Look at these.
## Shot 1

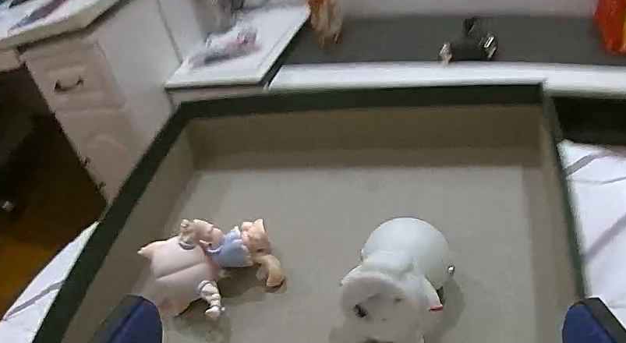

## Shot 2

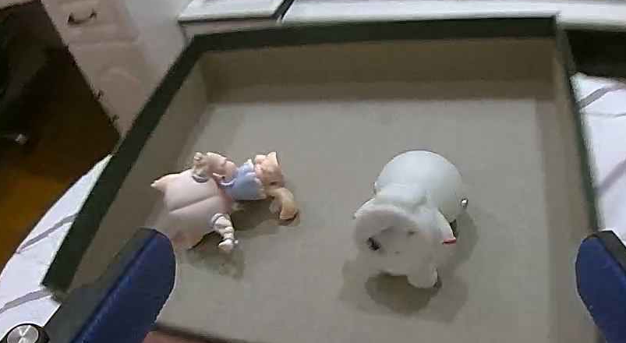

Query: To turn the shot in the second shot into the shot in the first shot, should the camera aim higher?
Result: Yes.
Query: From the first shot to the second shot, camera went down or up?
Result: Down.
